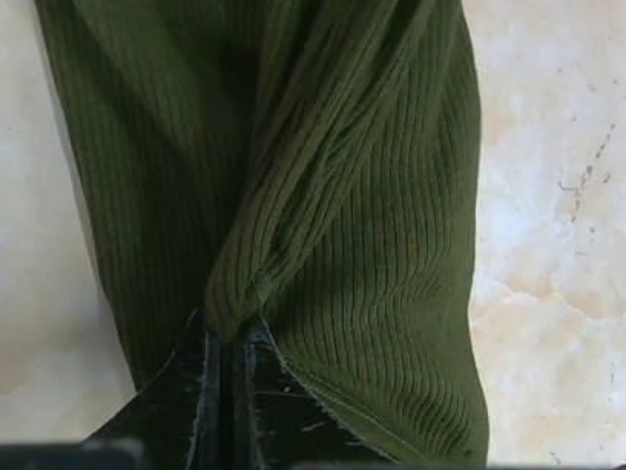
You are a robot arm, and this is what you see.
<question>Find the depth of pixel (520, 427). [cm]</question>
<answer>approximately 20.3 cm</answer>
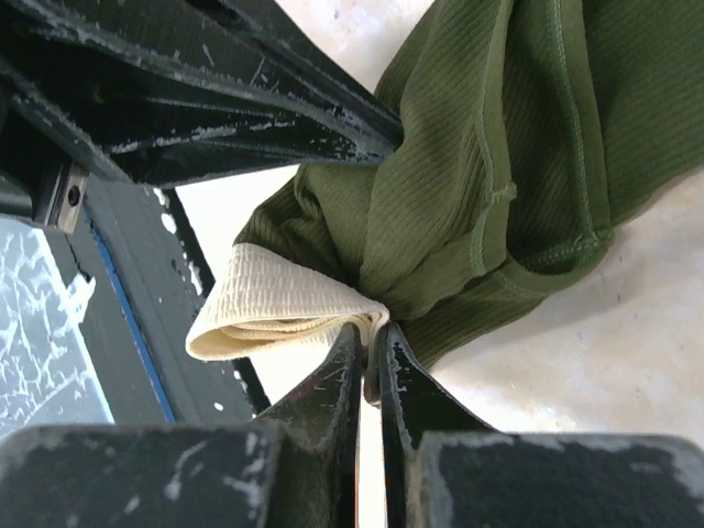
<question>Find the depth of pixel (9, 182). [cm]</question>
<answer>approximately 11.7 cm</answer>
